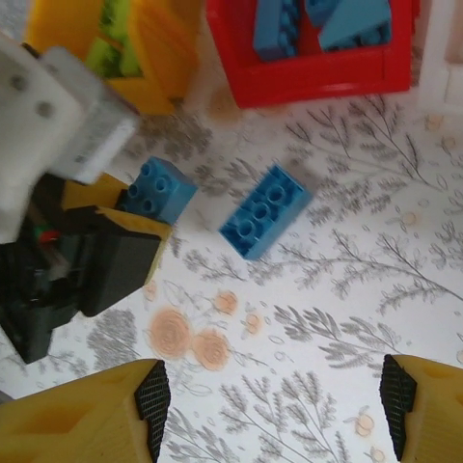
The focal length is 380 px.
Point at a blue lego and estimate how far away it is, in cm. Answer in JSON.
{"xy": [277, 202], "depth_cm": 25.9}
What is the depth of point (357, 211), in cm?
25.8
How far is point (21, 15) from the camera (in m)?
0.447
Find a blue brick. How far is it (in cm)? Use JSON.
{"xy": [161, 192], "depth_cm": 22.9}
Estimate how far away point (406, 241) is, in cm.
24.3
